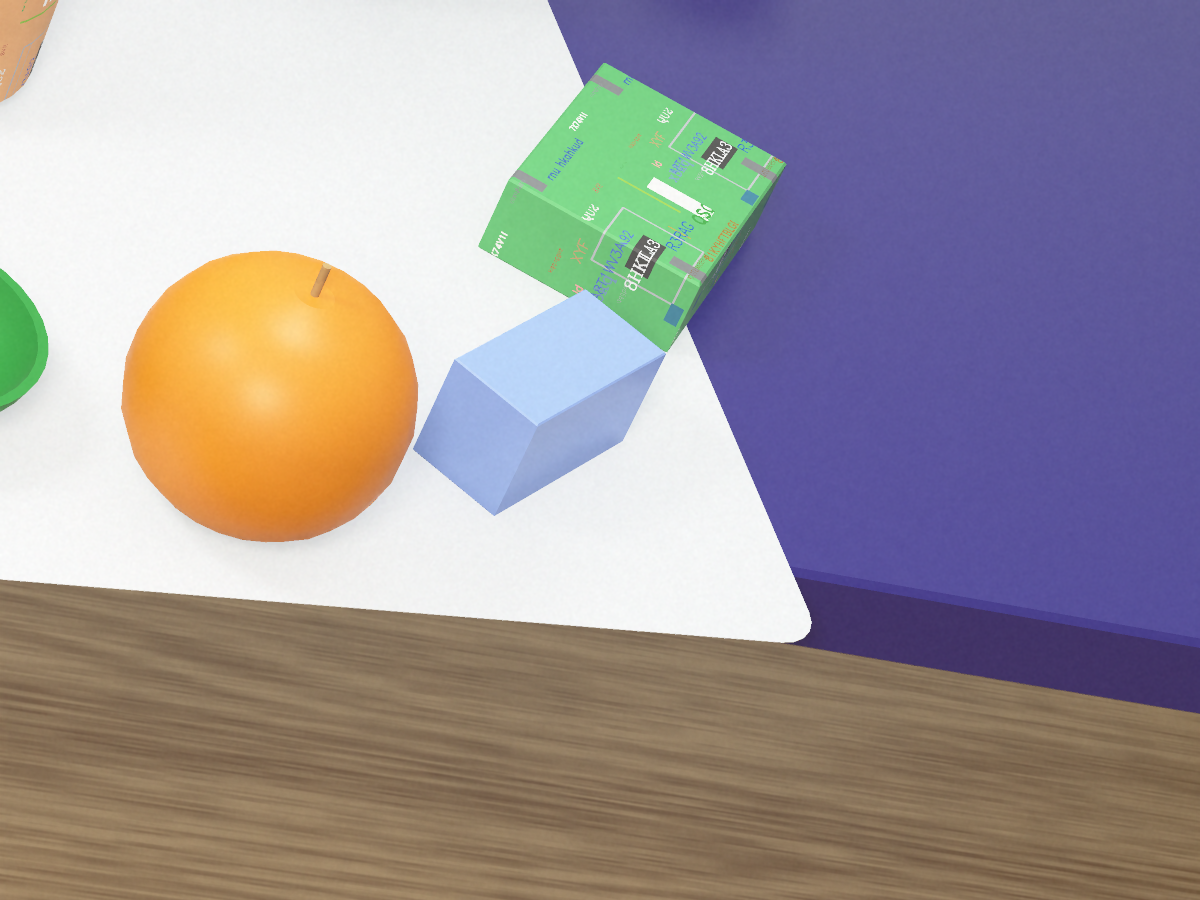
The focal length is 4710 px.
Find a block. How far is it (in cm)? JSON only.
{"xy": [538, 401], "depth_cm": 132.8}
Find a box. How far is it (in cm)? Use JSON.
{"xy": [632, 204], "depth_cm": 143.4}
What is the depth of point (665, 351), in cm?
143.2
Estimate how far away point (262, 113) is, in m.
1.448
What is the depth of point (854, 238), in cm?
152.0
